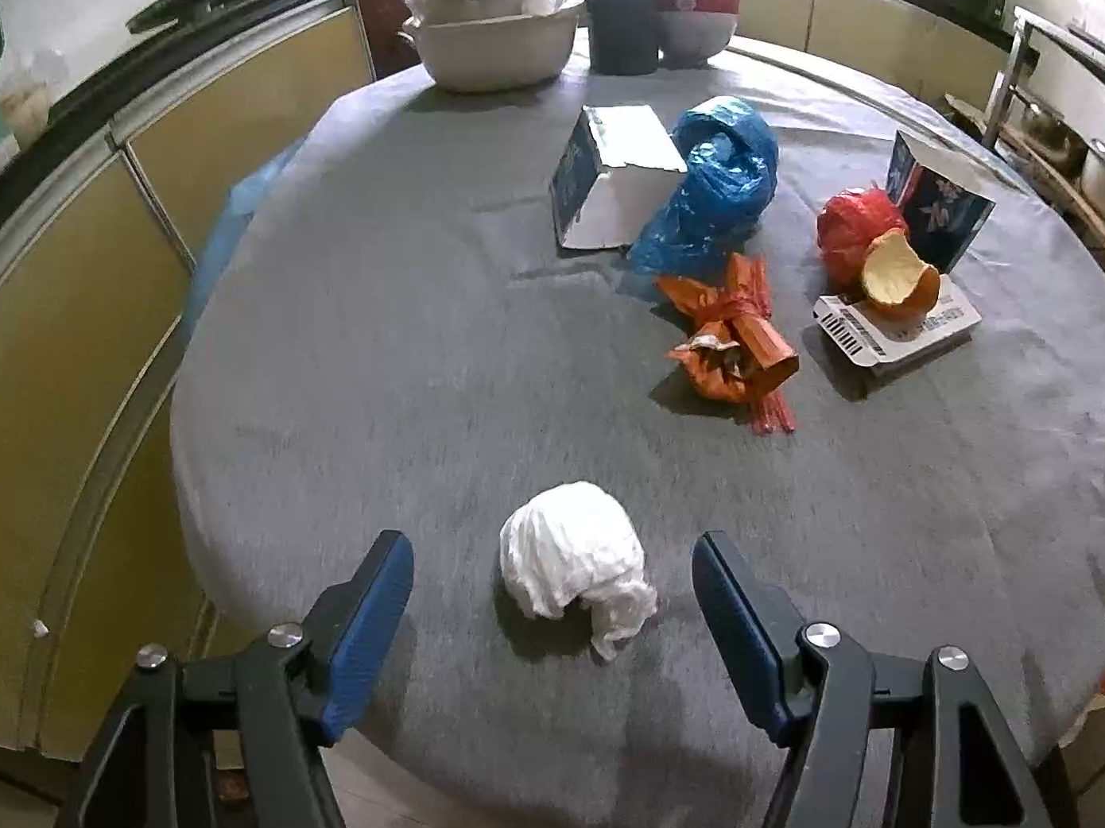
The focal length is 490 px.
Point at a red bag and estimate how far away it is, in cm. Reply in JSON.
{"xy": [857, 230], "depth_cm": 19.6}
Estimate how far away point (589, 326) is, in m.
0.221
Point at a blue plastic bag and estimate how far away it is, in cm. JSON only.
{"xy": [715, 176], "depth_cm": 20.4}
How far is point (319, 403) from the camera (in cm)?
20.7
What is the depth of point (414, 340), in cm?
22.4
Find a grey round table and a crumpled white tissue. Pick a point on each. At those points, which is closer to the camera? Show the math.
Grey round table: pixel (392, 342), depth ≈ 22.4 cm
Crumpled white tissue: pixel (574, 565), depth ≈ 12.6 cm
Depths: 12.6 < 22.4
Answer: crumpled white tissue
